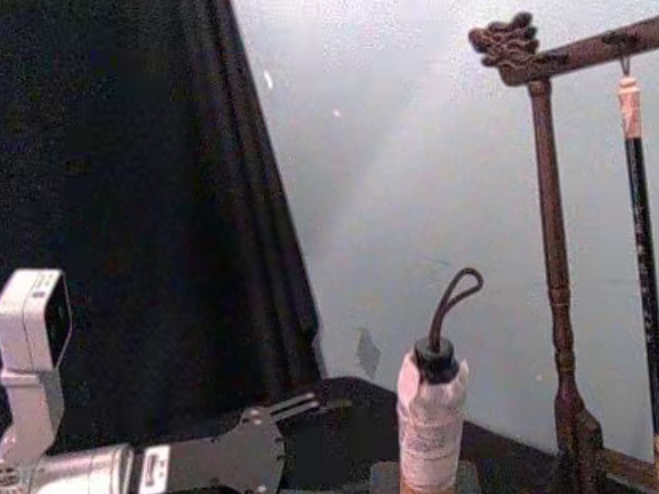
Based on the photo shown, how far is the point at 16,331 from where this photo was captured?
325 mm

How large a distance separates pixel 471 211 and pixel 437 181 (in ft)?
0.186

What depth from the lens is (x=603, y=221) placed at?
476 mm

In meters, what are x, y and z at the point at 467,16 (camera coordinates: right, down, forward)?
(0.124, -0.206, 0.564)

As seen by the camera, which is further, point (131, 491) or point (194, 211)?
point (194, 211)

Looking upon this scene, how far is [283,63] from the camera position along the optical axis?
0.898 meters

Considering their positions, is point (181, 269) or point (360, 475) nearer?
point (360, 475)

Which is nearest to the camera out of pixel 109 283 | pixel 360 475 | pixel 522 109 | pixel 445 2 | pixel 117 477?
pixel 117 477

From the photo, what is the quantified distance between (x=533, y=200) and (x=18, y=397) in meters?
0.412

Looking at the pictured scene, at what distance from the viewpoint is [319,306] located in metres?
0.989

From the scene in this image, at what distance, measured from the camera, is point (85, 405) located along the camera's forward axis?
0.928m

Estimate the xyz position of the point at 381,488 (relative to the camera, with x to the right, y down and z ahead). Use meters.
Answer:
(0.012, 0.056, 0.143)

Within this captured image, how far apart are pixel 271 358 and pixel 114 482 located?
608 mm

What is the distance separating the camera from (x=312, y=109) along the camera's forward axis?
85.9 cm

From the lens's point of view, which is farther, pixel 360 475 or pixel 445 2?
pixel 360 475

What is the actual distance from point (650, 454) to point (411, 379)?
1.509ft

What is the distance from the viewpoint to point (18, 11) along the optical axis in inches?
35.85

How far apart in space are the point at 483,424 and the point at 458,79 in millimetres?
364

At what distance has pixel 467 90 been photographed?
0.585m

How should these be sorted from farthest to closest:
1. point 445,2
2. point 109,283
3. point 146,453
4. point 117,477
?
point 109,283 > point 445,2 > point 146,453 > point 117,477

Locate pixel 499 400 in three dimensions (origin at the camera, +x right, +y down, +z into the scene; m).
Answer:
(0.179, 0.161, 0.639)

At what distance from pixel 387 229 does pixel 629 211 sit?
34.5 cm

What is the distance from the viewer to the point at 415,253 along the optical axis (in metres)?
0.724
